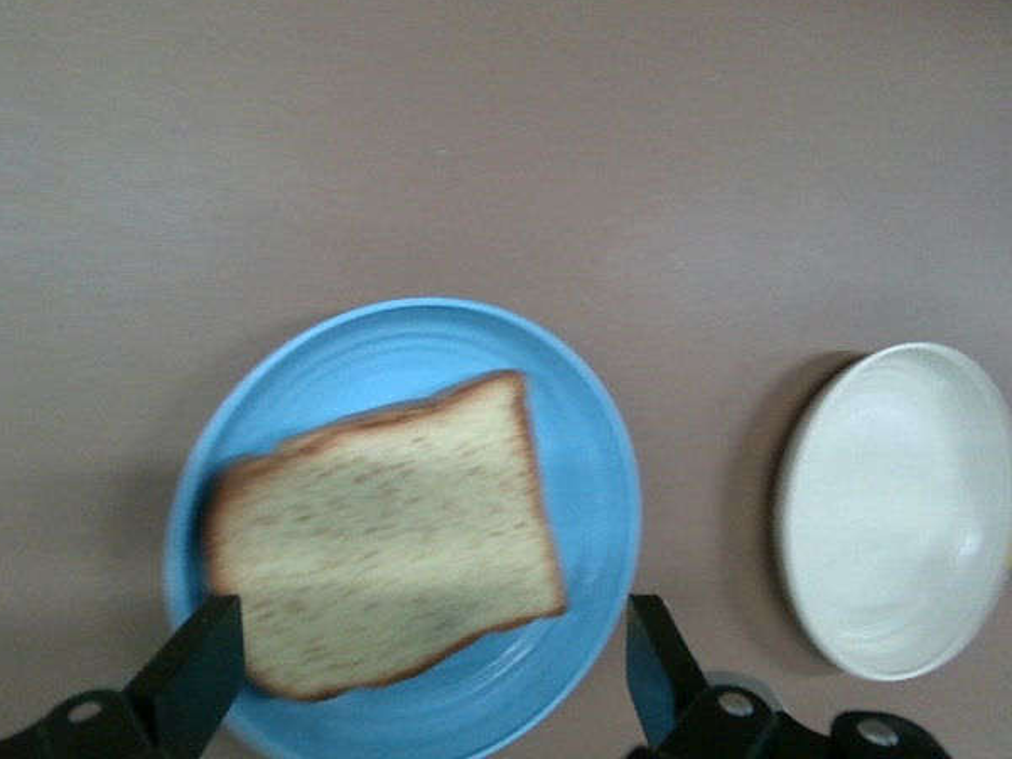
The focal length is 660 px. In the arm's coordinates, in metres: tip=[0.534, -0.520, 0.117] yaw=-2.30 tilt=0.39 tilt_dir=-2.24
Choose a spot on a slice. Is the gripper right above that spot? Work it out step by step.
Slice: pixel (376, 543)
Where the gripper would land: (354, 504)
Error right in the image ≈ 0.008 m
Error up in the image ≈ -0.017 m
Image right, in the arm's axes = (cos(yaw), sin(yaw)) = (cos(-2.30), sin(-2.30)) = (-0.666, -0.746)
Image up, in the arm's axes = (-sin(yaw), cos(yaw)) = (0.746, -0.666)
Move = error right · image right + error up · image up = 0.008 · (-0.666, -0.746) + (-0.017) · (0.746, -0.666) = (-0.018, 0.005) m
Target = tip + move = (0.534, -0.520) + (-0.018, 0.005) = (0.516, -0.515) m
Distance to move = √((-0.018)² + 0.005²) = 0.019 m
Lined up (within 0.02 m)? 0.019 < 0.02, so yes
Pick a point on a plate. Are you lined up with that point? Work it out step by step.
Plate: pixel (894, 506)
Where the gripper would land: (354, 504)
Error right in the image ≈ 0.344 m
Error up in the image ≈ -0.052 m
Image right, in the arm's axes = (cos(yaw), sin(yaw)) = (cos(-2.30), sin(-2.30)) = (-0.666, -0.746)
Image up, in the arm's axes = (-sin(yaw), cos(yaw)) = (0.746, -0.666)
Move = error right · image right + error up · image up = 0.344 · (-0.666, -0.746) + (-0.052) · (0.746, -0.666) = (-0.268, -0.222) m
Target = tip + move = (0.534, -0.520) + (-0.268, -0.222) = (0.266, -0.742) m
Distance to move = √((-0.268)² + (-0.222)²) = 0.348 m
Lined up (within 0.02 m)? 0.348 ≥ 0.02, so no
